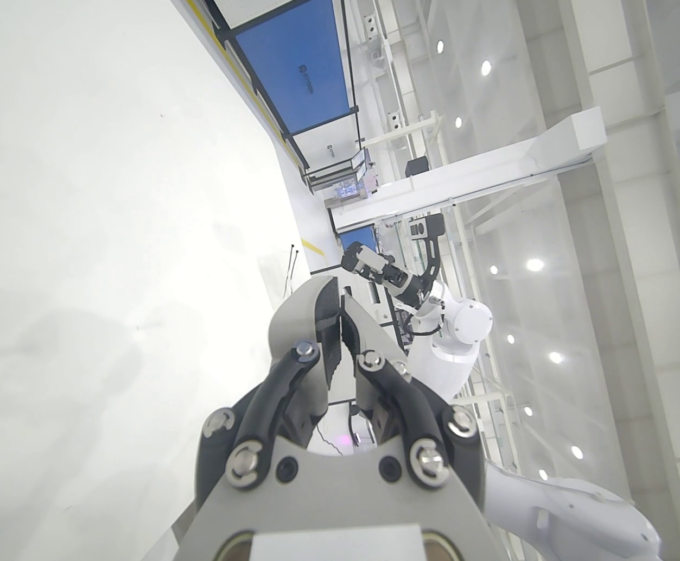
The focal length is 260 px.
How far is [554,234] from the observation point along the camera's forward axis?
11.788 feet

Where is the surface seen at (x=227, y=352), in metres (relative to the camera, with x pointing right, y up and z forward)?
(-0.125, -0.080, 0.265)

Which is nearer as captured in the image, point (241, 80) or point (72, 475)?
point (72, 475)

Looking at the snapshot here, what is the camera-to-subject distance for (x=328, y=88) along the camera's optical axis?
8.264ft

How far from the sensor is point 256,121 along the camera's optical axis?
1.858ft

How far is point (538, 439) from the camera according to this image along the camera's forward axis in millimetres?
4379

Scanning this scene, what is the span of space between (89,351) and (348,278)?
1036 mm

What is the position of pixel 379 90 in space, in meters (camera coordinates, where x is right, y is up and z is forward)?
(0.831, 3.982, 5.373)

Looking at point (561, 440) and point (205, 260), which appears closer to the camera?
point (205, 260)

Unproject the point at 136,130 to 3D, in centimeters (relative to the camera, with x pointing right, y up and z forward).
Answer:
(-18.7, 13.7, 22.9)

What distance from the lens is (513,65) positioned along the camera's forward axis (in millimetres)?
3518

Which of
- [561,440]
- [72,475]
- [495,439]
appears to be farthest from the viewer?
[495,439]

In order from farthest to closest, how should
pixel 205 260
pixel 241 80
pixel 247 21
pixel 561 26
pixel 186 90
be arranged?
pixel 561 26, pixel 241 80, pixel 247 21, pixel 186 90, pixel 205 260

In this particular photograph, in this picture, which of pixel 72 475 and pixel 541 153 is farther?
pixel 541 153

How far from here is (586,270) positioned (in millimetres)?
3307

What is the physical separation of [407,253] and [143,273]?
5.417 meters

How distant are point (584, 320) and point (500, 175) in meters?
2.354

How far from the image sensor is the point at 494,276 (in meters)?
4.760

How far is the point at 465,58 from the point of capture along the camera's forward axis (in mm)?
4354

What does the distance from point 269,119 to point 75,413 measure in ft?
9.971

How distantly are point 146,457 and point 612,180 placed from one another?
174.91 inches

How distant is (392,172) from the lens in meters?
5.445

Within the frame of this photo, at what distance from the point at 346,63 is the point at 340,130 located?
65.8 cm
